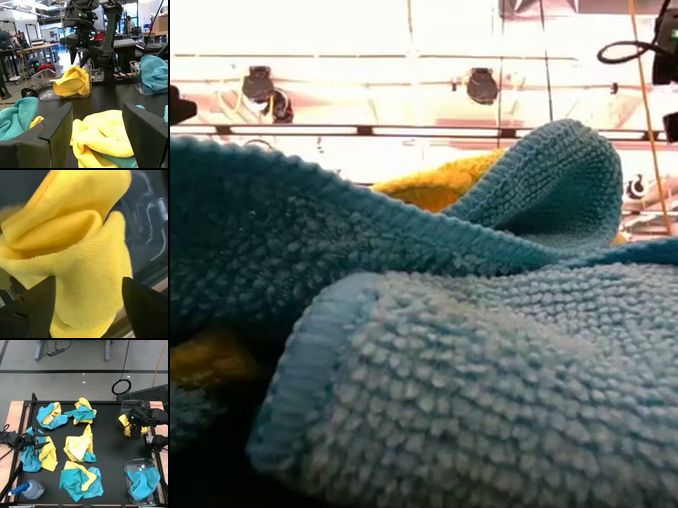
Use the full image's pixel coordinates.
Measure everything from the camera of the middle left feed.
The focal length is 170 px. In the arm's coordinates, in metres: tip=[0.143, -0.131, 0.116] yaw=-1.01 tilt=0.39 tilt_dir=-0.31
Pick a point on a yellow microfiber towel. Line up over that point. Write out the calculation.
Yellow microfiber towel: pixel (74, 248)
Where the gripper would land: (91, 282)
Error right in the image ≈ -0.014 m
Error up in the image ≈ 0.023 m
Image right, in the arm's axes = (cos(yaw), sin(yaw)) = (cos(-1.01), sin(-1.01)) = (0.532, -0.847)
Image up, in the arm's axes = (-sin(yaw), cos(yaw)) = (0.847, 0.532)
Move = error right · image right + error up · image up = -0.014 · (0.532, -0.847) + 0.023 · (0.847, 0.532) = (0.012, 0.024) m
Target = tip + move = (0.143, -0.131) + (0.012, 0.024) = (0.155, -0.107) m
Distance to move = √(0.012² + 0.024²) = 0.027 m
Lined up already (within 0.02 m)? 0.027 ≥ 0.02, so no
